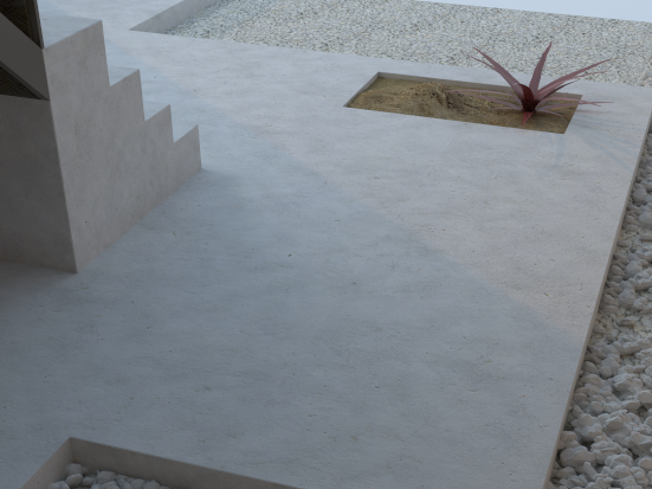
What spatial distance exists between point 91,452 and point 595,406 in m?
1.37

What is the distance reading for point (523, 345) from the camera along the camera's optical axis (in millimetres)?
3054

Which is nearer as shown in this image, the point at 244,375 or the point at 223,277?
the point at 244,375

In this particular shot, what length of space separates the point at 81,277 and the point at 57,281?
0.08 meters

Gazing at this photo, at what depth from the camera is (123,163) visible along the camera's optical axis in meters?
3.67

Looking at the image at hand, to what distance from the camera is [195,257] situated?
357cm

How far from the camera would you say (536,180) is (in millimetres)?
4138

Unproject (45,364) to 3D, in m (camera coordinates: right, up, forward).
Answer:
(-0.80, -0.34, 2.98)

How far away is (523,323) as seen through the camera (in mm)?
3163

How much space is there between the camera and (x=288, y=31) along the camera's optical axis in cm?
641

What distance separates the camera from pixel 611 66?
19.0 ft

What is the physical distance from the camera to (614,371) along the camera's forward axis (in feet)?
10.1

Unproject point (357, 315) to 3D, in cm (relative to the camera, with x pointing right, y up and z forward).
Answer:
(10, -22, 322)

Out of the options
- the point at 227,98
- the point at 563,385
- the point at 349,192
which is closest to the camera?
the point at 563,385

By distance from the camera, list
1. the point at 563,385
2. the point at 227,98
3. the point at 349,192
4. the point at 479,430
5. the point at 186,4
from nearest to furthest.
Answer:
the point at 479,430, the point at 563,385, the point at 349,192, the point at 227,98, the point at 186,4

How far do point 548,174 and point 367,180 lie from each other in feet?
2.38

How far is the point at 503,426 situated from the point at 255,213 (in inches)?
59.3

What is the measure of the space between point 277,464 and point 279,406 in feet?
0.82

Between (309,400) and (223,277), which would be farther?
(223,277)

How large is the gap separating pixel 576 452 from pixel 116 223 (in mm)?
1812

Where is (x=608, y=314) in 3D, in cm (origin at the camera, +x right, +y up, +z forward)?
(94, -23, 343)

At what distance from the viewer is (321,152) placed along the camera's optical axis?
4.41 m

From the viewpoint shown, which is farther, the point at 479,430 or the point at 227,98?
the point at 227,98
